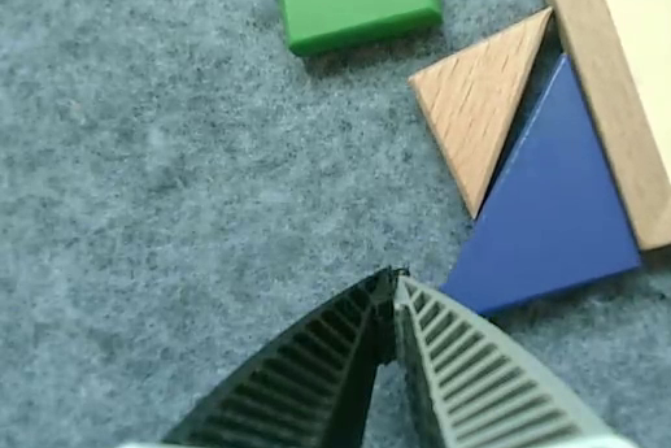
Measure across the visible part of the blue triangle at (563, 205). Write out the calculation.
Real span ≈ 3.0 cm
Opposite edges: (501, 173), (635, 243)
Apparent span = √((635 − 501)² + (243 − 173)²) = 151 px
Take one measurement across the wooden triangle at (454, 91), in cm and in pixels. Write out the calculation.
Real span ≈ 2.3 cm
Opposite edges: (413, 76), (514, 113)
Apparent span = √((514 − 413)² + (113 − 76)²) = 108 px
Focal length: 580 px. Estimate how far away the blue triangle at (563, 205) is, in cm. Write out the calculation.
Depth = focal length × real span / apparent span = 580 × 3.0 / 151 = 11.5 cm
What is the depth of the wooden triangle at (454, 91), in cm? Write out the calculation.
Depth = focal length × real span / apparent span = 580 × 2.3 / 108 = 12.4 cm
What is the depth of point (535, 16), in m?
0.125
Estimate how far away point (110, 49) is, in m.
0.143
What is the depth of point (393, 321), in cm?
11.5
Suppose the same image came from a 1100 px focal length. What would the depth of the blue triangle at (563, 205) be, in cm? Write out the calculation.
Depth = focal length × real span / apparent span = 1100 × 3.0 / 151 = 21.9 cm
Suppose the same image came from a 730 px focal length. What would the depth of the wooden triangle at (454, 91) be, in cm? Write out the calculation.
Depth = focal length × real span / apparent span = 730 × 2.3 / 108 = 15.5 cm
